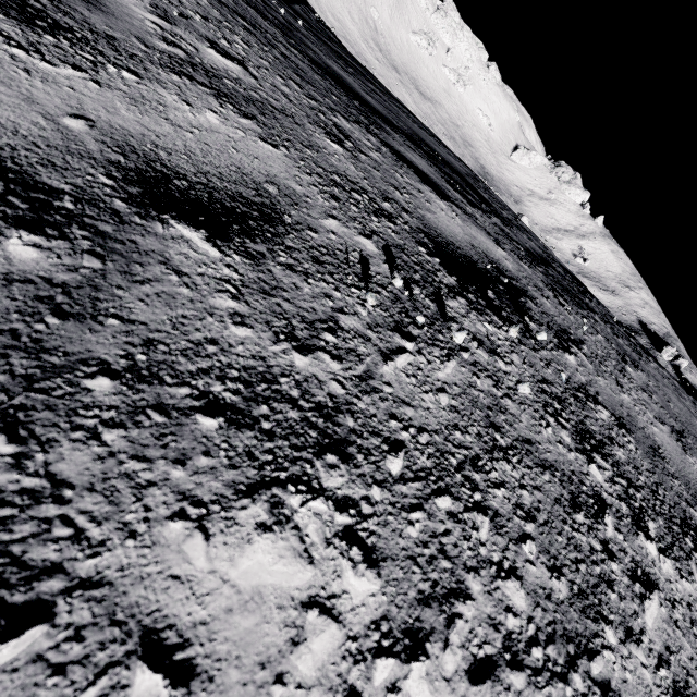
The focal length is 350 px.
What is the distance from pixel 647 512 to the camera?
4.86 ft

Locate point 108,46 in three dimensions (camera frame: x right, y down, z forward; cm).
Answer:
(-74, -93, 108)

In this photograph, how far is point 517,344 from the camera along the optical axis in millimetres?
1683

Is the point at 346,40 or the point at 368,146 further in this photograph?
the point at 346,40

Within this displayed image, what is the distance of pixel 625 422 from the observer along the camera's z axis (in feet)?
6.61

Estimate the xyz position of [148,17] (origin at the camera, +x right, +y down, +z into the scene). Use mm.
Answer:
(-751, -1242, 1310)

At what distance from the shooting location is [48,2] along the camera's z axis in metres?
1.03

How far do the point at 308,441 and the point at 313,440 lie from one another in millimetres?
11

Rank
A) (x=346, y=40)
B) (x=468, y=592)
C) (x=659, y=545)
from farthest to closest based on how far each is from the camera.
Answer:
(x=346, y=40)
(x=659, y=545)
(x=468, y=592)

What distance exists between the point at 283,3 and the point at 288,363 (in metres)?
6.41

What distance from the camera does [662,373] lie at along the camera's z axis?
167 inches

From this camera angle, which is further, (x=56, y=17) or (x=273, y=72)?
(x=273, y=72)

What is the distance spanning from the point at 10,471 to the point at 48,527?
0.09m

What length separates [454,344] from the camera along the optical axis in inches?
51.0

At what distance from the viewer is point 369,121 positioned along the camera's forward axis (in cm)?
259

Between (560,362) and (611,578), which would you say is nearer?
(611,578)

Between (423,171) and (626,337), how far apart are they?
11.5 feet

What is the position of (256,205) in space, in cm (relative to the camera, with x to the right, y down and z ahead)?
(-28, -43, 105)

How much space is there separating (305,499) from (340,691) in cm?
27

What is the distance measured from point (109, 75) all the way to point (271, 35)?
1.87 m

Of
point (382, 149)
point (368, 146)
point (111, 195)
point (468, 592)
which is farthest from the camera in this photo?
point (382, 149)

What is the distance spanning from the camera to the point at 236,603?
51 cm

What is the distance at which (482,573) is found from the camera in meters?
0.77
